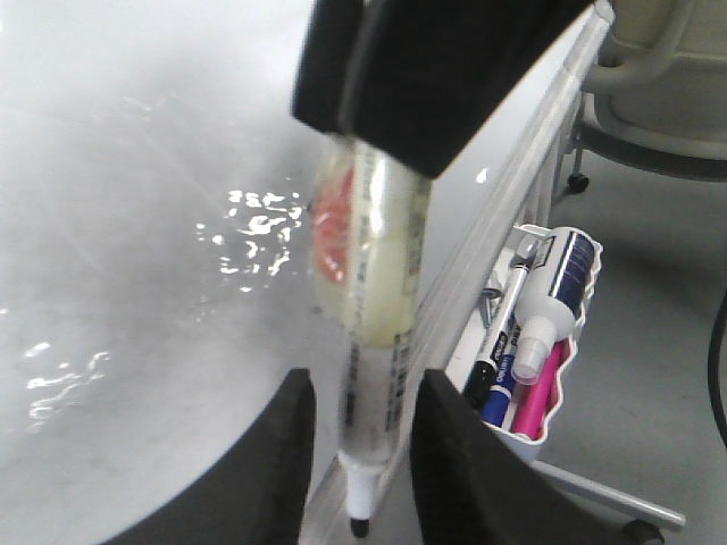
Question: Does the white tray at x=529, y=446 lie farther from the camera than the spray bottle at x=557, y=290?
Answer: No

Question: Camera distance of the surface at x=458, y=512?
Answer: 0.075 meters

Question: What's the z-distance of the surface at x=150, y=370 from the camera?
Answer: 0.148 meters

